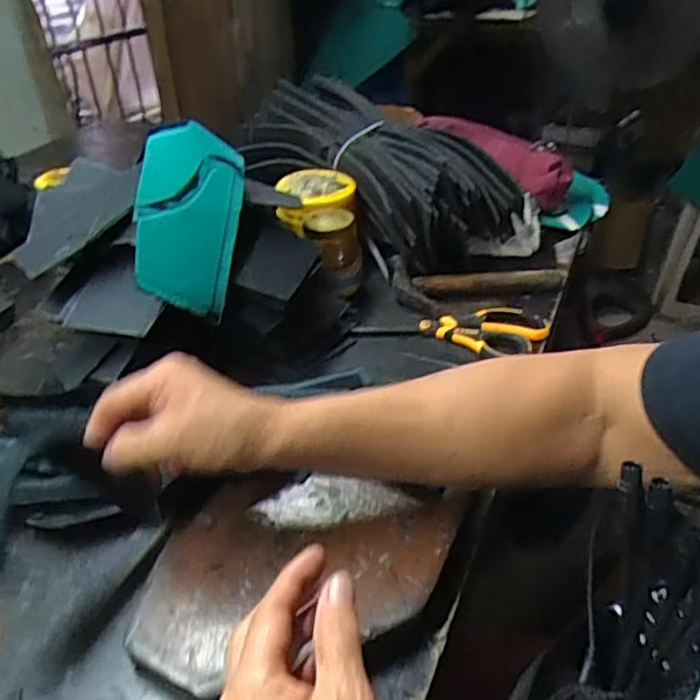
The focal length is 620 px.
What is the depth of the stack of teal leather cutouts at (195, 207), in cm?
51.9
